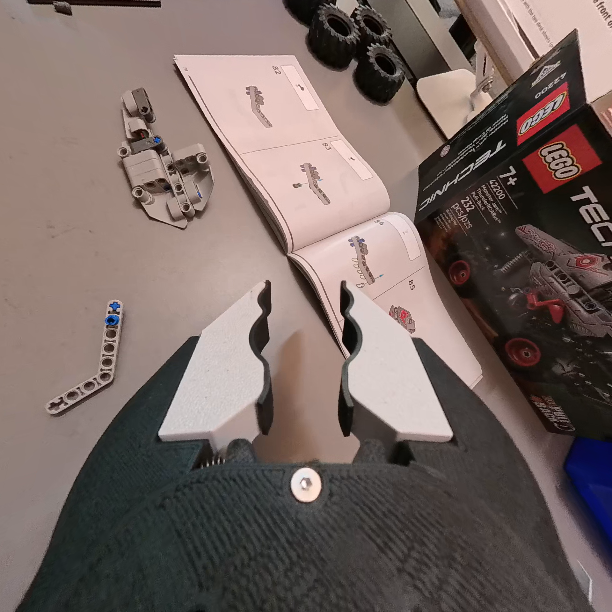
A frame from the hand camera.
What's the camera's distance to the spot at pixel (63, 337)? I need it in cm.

Around 14.8 cm.

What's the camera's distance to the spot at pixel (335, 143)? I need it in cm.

Around 25.9 cm.

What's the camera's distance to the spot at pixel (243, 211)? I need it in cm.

Around 20.9 cm.

